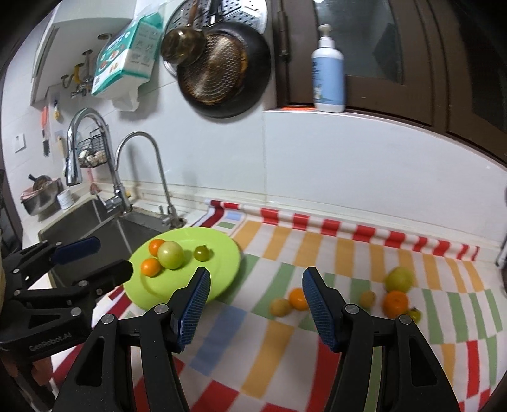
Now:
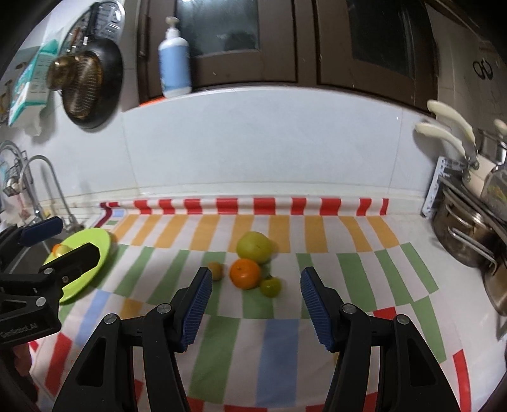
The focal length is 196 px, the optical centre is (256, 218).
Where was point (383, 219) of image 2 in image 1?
[473, 264]
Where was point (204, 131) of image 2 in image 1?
[360, 157]
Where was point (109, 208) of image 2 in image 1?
[222, 207]
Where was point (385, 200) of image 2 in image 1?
[477, 247]
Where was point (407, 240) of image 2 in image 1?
[489, 286]
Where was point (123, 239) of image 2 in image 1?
[249, 248]
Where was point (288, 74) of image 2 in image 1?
[425, 117]
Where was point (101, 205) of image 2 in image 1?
[212, 203]
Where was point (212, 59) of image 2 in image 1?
[362, 81]
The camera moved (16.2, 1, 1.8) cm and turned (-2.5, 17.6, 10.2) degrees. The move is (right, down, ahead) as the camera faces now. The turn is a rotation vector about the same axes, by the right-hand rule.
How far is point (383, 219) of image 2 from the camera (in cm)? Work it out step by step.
In image 1: (473, 264)
Lens distortion: too large to triangulate
Estimated depth ~ 36.0 cm
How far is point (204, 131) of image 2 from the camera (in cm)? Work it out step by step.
In image 1: (360, 157)
Lens distortion: too large to triangulate
Estimated depth ~ 33.0 cm
